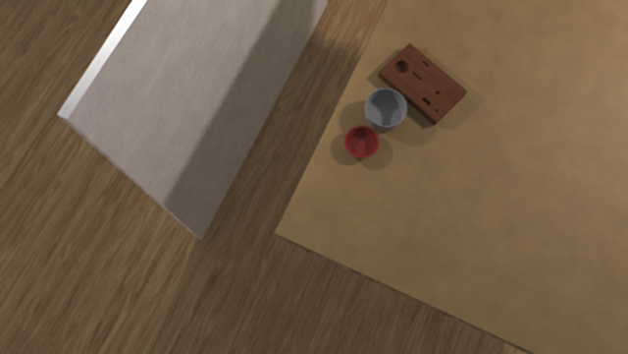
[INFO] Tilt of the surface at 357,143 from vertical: 89°
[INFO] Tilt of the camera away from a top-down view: 17°
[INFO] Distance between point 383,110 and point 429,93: 4 in
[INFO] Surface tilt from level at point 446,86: 0°
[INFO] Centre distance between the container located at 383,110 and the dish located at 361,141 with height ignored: 4 in
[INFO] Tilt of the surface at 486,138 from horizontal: 0°
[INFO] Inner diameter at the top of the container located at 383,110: 3 in
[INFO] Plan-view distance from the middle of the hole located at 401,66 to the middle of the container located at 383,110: 5 in
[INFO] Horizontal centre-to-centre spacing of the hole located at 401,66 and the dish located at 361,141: 8 in
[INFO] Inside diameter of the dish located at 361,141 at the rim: 3 in
